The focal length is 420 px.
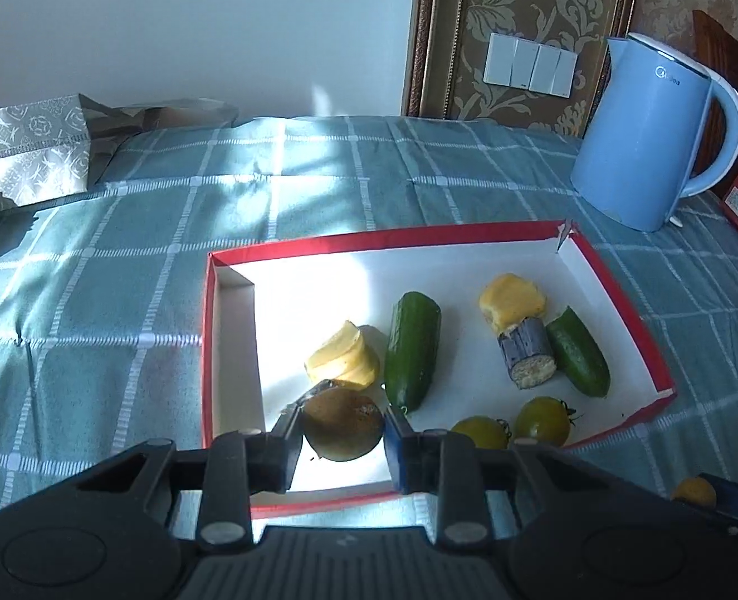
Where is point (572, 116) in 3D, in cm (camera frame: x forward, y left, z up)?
(65.8, -38.6, 34.3)

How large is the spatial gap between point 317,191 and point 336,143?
0.116 m

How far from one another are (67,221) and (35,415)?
0.238 meters

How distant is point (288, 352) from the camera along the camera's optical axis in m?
0.271

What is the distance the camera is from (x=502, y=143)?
0.543 meters

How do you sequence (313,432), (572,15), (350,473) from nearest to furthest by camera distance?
(313,432)
(350,473)
(572,15)

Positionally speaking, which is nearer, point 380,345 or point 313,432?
point 313,432

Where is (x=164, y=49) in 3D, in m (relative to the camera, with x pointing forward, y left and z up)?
(0.521, 0.323, 0.409)

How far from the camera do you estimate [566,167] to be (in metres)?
0.525

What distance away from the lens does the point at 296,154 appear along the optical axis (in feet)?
1.516

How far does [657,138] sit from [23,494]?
2.197 ft

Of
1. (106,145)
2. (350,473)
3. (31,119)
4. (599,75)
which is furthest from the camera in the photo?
(599,75)

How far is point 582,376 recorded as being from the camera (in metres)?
0.256

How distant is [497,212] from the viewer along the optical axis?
415 millimetres

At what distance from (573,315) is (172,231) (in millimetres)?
348

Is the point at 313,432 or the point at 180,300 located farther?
the point at 180,300

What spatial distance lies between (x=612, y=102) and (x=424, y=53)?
0.946 feet

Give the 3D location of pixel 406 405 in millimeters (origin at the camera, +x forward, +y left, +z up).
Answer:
(232, -22, -60)

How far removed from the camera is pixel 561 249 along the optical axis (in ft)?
1.194

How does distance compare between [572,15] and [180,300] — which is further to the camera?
[572,15]

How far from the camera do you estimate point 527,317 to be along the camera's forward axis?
0.877 ft

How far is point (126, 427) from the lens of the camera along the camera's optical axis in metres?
0.217

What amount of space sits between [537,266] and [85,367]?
376 mm
